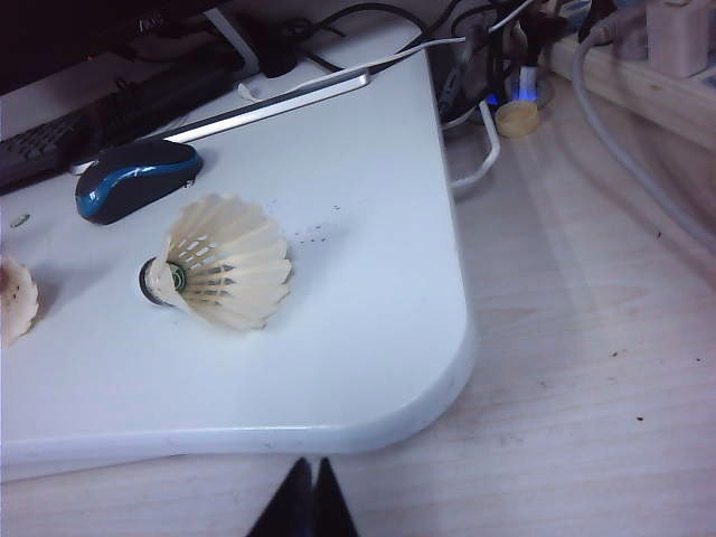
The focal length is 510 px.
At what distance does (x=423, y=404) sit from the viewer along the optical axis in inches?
7.18

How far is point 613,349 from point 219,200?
19.3 cm

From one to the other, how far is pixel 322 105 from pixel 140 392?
0.27 m

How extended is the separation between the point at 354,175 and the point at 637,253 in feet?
0.54

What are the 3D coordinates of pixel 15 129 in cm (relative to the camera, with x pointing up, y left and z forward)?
(16.8, 42.6, 62.2)

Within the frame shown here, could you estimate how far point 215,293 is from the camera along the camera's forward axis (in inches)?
10.25

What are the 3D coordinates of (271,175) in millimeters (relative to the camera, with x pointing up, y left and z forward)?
(64, 65, 353)

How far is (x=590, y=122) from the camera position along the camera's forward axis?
0.34 meters

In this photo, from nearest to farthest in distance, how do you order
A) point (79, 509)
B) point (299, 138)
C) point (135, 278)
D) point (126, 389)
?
point (126, 389), point (79, 509), point (135, 278), point (299, 138)

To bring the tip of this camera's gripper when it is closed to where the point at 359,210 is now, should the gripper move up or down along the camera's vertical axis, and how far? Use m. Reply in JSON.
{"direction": "up", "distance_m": 0.068}

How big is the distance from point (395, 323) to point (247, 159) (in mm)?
229

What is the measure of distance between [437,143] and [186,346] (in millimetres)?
182

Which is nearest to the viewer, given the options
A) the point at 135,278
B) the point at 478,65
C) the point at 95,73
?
the point at 135,278

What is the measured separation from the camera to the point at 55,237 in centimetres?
40.2

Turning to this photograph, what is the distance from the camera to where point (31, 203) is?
0.48 metres

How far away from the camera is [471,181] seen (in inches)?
12.92

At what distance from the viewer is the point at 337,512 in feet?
0.26

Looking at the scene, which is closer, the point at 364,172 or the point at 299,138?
the point at 364,172

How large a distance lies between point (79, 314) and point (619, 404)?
0.950ft

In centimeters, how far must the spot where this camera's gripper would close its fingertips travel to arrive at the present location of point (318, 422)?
9.6

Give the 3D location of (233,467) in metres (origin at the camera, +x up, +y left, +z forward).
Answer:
(-0.101, 0.066, 0.258)

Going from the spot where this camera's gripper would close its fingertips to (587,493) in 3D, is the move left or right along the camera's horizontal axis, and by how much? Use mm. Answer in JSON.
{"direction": "right", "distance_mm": 94}

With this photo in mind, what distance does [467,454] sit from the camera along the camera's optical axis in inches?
8.72

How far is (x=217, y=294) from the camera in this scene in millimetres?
260

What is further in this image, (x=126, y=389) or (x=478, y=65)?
(x=478, y=65)

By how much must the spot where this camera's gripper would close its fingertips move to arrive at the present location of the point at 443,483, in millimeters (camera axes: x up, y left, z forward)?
(-55, -42, 120)
